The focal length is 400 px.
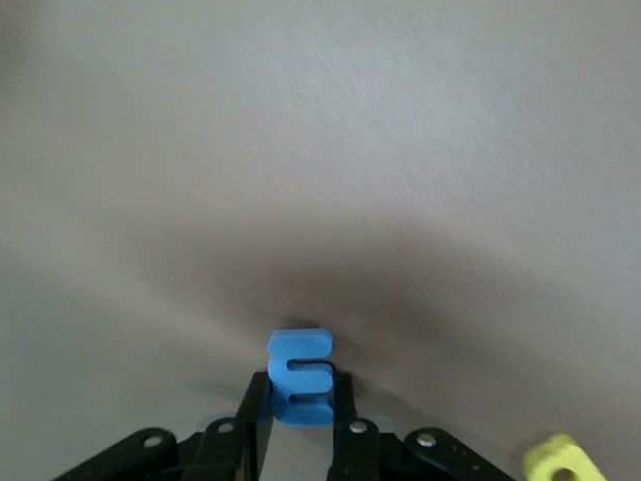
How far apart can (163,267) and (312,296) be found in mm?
61

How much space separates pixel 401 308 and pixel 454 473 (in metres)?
0.065

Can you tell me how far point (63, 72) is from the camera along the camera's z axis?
0.152 metres

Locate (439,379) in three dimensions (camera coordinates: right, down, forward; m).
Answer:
(0.047, 0.054, 0.154)

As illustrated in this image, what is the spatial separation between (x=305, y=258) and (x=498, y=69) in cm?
9.5

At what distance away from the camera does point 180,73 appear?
147 mm

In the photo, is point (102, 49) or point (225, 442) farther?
point (102, 49)

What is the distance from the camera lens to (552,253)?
0.470 feet

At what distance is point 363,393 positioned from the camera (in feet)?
0.519

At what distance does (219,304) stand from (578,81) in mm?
153

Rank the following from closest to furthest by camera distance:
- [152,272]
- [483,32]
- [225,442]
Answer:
[225,442]
[483,32]
[152,272]

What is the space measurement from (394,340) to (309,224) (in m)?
0.056

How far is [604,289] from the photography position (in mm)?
143

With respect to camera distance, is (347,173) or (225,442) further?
(347,173)

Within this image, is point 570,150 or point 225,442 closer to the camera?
point 225,442

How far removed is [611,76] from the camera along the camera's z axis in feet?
0.437

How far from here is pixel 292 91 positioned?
14.4 centimetres

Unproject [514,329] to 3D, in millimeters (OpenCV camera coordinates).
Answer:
(74, 33, 148)

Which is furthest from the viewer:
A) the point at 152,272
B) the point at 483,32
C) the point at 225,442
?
the point at 152,272

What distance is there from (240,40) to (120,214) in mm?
80

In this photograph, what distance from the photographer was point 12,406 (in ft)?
0.574

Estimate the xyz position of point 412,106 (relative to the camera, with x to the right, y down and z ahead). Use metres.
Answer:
(0.032, -0.047, 0.141)

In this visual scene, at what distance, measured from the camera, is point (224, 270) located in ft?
0.513
